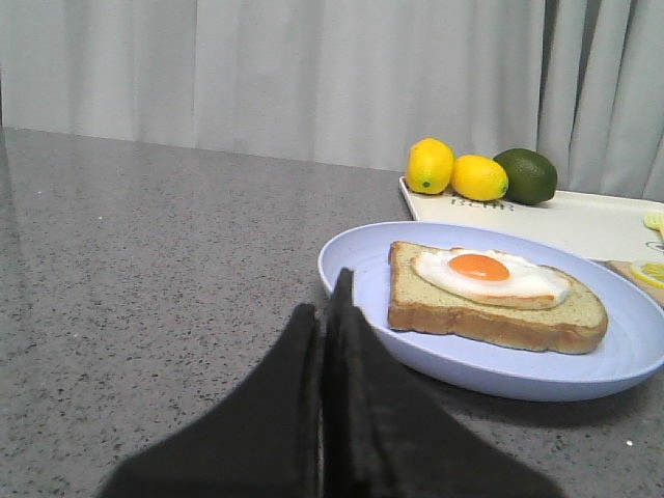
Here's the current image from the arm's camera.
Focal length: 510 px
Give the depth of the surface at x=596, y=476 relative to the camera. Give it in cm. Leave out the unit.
22.8
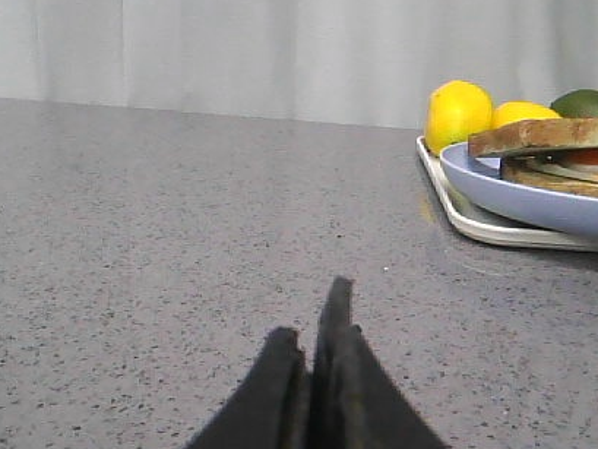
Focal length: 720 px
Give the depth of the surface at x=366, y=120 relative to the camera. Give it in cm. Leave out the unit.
78.6
